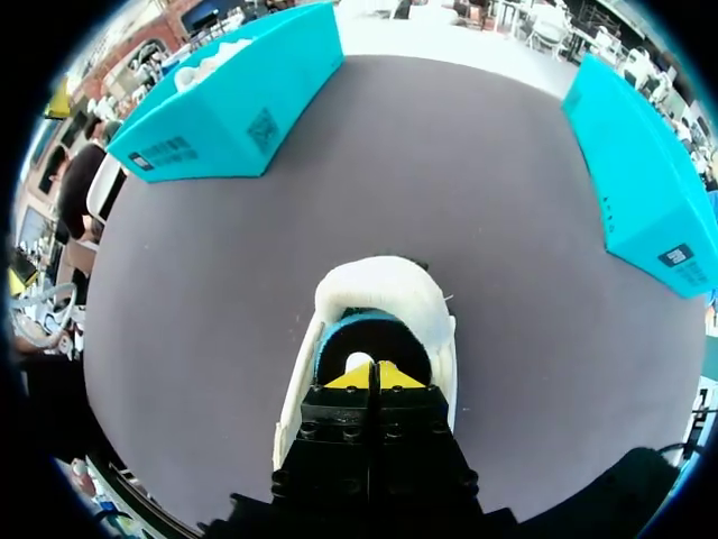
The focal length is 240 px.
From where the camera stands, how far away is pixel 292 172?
0.750 ft

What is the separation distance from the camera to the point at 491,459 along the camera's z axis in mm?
141

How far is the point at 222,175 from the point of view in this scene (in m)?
0.236

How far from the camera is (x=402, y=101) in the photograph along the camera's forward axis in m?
0.247

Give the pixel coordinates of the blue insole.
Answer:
(370, 340)

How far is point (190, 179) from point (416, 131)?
0.327m

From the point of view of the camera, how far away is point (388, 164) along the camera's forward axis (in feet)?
0.719

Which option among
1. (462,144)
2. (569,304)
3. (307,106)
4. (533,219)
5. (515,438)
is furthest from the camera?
(307,106)

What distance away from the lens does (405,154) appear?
221 mm

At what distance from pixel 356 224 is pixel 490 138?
0.633 ft

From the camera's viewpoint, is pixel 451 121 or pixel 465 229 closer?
pixel 465 229

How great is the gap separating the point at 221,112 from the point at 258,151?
70 mm

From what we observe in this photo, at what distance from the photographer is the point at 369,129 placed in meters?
0.236

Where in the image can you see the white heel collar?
(376, 286)

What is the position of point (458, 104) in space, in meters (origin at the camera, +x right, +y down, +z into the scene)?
(0.110, -0.227, 0.240)

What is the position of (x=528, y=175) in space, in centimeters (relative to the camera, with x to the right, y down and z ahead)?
(17.0, -11.1, 20.5)

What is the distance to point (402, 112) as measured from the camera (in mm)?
240

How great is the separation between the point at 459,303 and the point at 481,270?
3.5cm

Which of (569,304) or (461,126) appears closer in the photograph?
(569,304)
